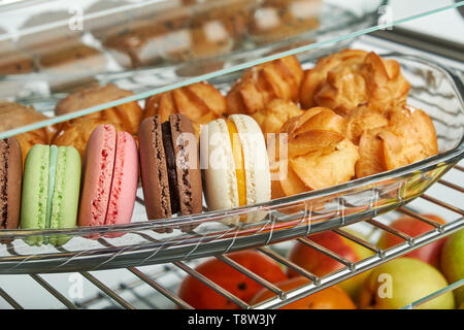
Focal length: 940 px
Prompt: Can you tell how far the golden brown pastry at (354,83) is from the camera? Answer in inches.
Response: Its depth is about 19.9 inches.

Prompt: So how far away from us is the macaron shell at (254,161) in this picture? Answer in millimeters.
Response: That's 419 millimeters.

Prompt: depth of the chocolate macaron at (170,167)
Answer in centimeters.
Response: It's roughly 41.0 centimeters from the lens.

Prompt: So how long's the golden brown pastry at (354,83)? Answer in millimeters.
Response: Roughly 57 millimeters at its longest.

